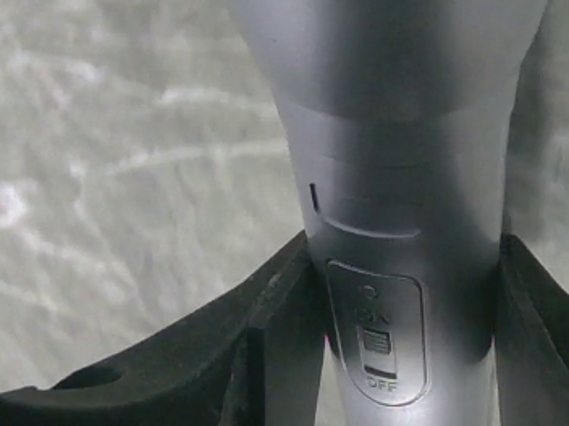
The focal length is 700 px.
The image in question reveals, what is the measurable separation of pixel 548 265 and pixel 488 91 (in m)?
0.07

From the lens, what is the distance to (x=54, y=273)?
22.9 centimetres

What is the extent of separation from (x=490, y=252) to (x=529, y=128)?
0.03m

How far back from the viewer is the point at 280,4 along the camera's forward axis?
78 millimetres

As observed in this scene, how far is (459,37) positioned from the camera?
0.08m

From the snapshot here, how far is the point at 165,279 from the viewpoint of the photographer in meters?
0.21

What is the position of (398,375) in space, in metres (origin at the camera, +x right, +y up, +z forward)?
(0.021, -0.029, 0.126)

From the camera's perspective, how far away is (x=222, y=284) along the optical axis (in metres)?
0.20

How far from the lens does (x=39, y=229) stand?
218 mm

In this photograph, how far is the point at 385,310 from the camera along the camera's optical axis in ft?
0.38

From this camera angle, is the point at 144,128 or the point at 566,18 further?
the point at 144,128

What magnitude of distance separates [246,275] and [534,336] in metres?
0.12

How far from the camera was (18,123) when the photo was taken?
19.2 cm

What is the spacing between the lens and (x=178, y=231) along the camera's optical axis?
0.19 m

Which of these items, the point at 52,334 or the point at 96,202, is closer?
the point at 96,202

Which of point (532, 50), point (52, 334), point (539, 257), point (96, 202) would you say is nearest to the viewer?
point (532, 50)

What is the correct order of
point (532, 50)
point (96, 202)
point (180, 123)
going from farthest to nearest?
point (96, 202)
point (180, 123)
point (532, 50)

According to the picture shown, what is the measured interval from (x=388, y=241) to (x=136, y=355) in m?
0.04

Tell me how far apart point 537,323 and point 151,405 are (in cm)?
5.0

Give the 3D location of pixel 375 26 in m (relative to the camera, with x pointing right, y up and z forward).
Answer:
(0.010, 0.020, 0.075)

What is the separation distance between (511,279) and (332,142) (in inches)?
1.46

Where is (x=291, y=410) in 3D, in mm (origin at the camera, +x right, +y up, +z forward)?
(2, -29, 109)

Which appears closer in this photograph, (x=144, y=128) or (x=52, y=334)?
(x=144, y=128)
